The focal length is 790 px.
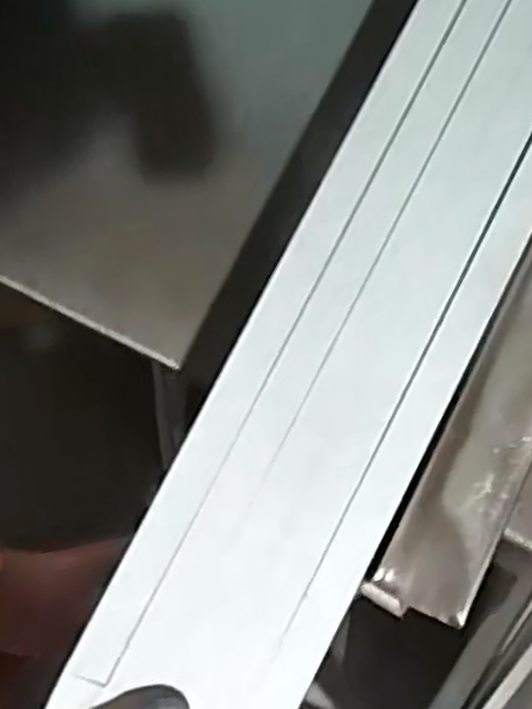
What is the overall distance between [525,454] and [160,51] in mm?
288

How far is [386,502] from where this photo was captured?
1.009 ft

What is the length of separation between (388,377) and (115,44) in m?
0.25

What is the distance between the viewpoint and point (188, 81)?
44.1cm

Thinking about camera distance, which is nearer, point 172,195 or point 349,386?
point 349,386

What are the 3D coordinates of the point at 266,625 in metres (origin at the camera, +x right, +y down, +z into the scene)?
(0.001, 0.102, 0.305)

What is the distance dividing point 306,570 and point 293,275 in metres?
0.12

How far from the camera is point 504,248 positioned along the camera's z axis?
31.7cm

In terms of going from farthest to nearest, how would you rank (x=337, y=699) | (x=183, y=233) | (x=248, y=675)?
1. (x=337, y=699)
2. (x=183, y=233)
3. (x=248, y=675)

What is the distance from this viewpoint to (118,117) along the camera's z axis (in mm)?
450

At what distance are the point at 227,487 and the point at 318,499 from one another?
3.6 centimetres

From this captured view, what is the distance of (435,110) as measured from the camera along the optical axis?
0.33 m

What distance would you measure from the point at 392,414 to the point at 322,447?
0.100 ft

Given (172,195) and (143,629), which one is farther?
(172,195)

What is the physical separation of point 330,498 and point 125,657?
0.10 meters

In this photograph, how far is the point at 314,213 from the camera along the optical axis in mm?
328

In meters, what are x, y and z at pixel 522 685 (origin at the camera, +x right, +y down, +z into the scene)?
(0.343, 0.442, 1.038)

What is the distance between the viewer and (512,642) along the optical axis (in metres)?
1.05

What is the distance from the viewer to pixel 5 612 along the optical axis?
45.6 cm

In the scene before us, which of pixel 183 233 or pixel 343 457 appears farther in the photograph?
pixel 183 233

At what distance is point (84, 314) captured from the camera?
0.42 m

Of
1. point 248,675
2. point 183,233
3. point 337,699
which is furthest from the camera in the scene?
point 337,699

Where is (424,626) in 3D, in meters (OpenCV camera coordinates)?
(0.205, 0.346, 1.004)
